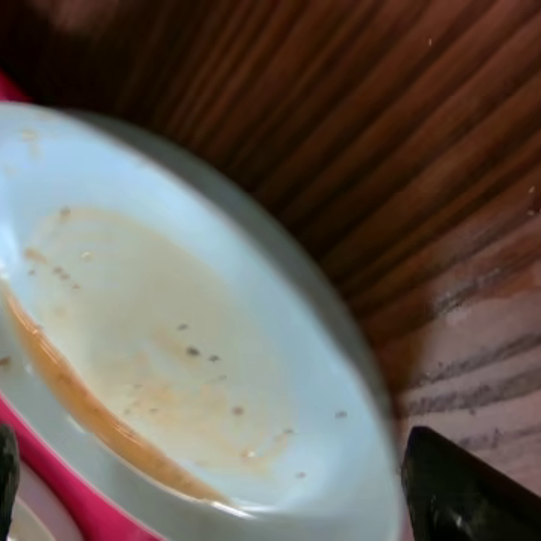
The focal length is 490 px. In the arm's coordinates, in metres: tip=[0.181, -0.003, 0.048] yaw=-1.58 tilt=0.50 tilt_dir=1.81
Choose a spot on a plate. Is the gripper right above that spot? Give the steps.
Plate: at (157, 317)
Where the gripper would land: (283, 335)
Gap right in the image ≈ -0.039 m
Gap up in the image ≈ -0.008 m, ignoring height (the point only appears above the landing spot because of the viewpoint)
Image right, in the arm's axes = (cos(yaw), sin(yaw)) = (cos(-1.58), sin(-1.58)) = (-0.009, -1.000)
Image up, in the arm's axes = (-sin(yaw), cos(yaw)) = (1.000, -0.009)
Move = gap right × image right + gap up × image up = -0.039 × (-0.009, -1.000) + (-0.008) × (1.000, -0.009) = (-0.008, 0.039) m
New position = tip + move = (0.181, -0.003) + (-0.008, 0.039) = (0.173, 0.036) m
Length of the move = √((-0.008)² + 0.039²) = 0.040 m
Lined up (within 0.02 m)? 0.040 ≥ 0.02, so no
